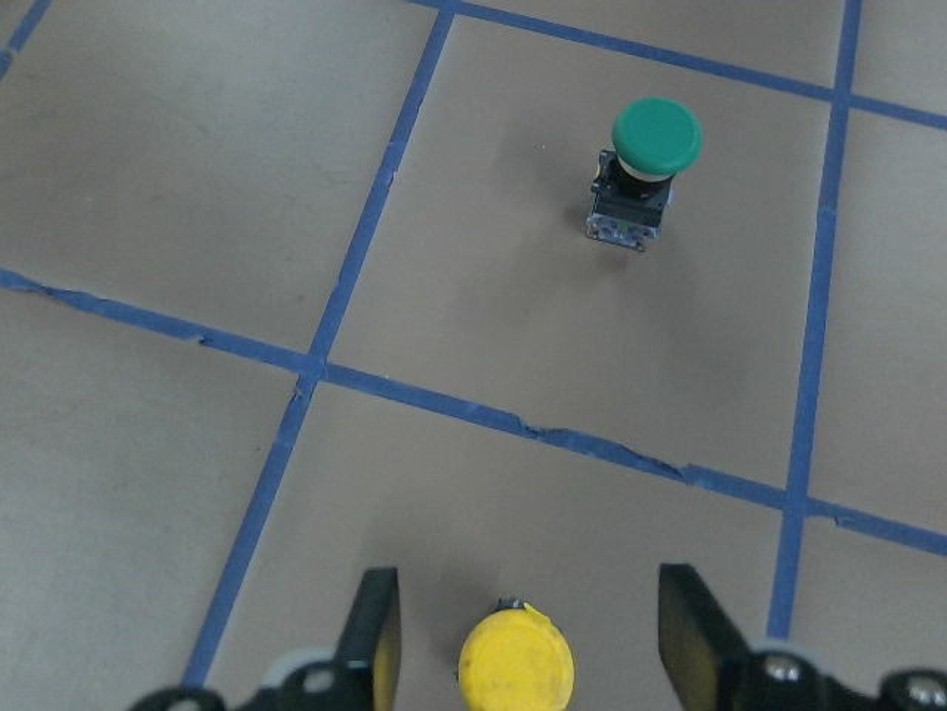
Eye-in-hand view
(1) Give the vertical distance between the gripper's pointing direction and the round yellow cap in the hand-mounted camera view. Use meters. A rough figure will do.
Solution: 0.05 meters down
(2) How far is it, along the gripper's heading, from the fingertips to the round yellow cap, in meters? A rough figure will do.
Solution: About 0.06 meters
